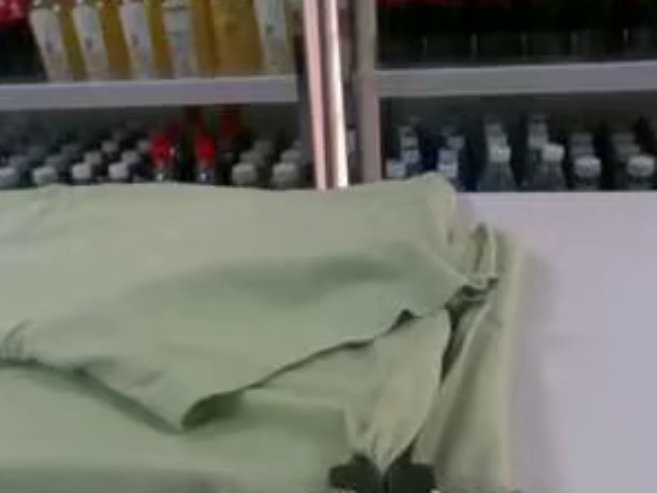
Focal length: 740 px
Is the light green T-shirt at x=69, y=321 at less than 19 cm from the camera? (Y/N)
N
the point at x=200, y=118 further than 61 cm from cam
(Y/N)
Y
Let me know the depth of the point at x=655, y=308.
31.1 cm
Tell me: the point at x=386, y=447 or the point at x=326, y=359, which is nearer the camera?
the point at x=386, y=447
